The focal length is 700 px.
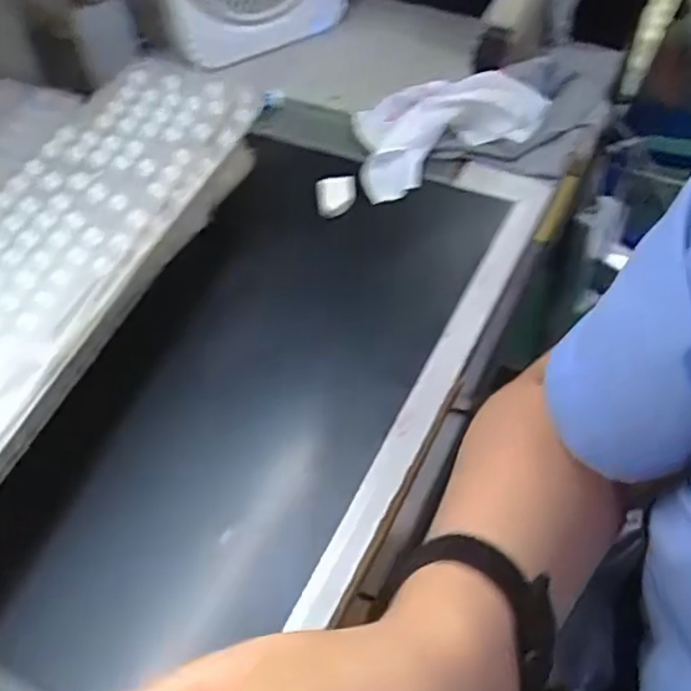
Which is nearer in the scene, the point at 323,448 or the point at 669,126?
the point at 323,448

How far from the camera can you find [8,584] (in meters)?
0.513

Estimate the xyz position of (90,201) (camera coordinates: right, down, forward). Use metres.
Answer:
(-0.178, -0.100, 0.490)

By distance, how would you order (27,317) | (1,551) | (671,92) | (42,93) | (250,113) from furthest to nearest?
1. (671,92)
2. (42,93)
3. (250,113)
4. (1,551)
5. (27,317)

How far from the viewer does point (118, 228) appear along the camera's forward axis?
477 mm

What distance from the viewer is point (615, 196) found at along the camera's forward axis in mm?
1097

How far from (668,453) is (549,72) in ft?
1.734

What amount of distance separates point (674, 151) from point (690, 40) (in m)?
0.275

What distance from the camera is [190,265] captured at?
554 millimetres

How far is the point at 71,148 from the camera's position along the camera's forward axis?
1.733 feet

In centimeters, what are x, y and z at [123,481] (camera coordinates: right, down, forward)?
(-16.9, 10.4, 53.5)

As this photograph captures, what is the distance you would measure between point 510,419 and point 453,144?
1.166ft

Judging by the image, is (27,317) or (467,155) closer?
(27,317)

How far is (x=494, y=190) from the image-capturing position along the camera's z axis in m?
0.636

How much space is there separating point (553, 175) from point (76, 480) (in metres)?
0.483

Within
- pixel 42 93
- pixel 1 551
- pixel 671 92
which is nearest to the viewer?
pixel 1 551

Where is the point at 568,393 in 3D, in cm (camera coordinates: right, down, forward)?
(10.8, 2.3, 33.9)

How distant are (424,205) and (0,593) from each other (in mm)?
457

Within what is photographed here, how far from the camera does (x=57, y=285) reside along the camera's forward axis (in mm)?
443

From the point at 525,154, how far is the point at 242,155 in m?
0.265

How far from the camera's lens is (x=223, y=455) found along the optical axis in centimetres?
55.8

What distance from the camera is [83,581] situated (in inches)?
21.18
